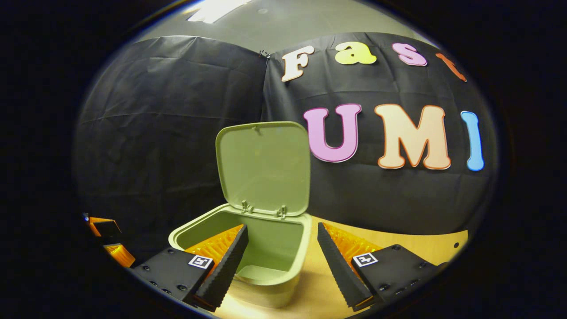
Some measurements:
Input: Straight-line distance, the surface at x=238, y=84 to the surface at x=280, y=213?
Output: 993 millimetres.
Input: Check whether the distance from the camera to the surface at x=233, y=121 is below 470 millimetres. Answer yes or no.
Output: No.
Input: I'd like the distance from the camera to the surface at x=280, y=213.
Output: 261 millimetres.
Input: How do the surface at x=168, y=158 and the surface at x=219, y=124 compare, which is closer to the camera?
Output: The surface at x=168, y=158.
Input: How far away does the surface at x=365, y=208 sit from the point where this was shot?
Output: 523 millimetres.
Input: How far off is the surface at x=238, y=84 from whoever took this picture?
Output: 805 millimetres.
